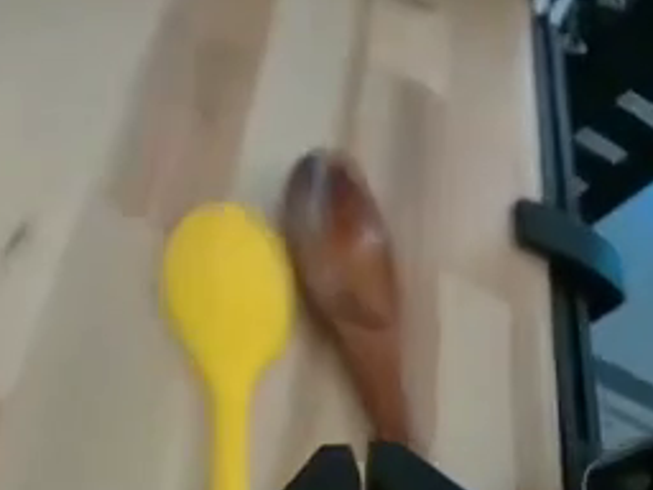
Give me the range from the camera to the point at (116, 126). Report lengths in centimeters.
26.9
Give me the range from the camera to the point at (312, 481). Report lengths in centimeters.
8.9
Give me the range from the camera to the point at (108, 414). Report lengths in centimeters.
21.2
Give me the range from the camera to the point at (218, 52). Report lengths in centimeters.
31.6
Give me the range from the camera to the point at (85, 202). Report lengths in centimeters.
24.6
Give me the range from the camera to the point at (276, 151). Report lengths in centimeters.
30.3
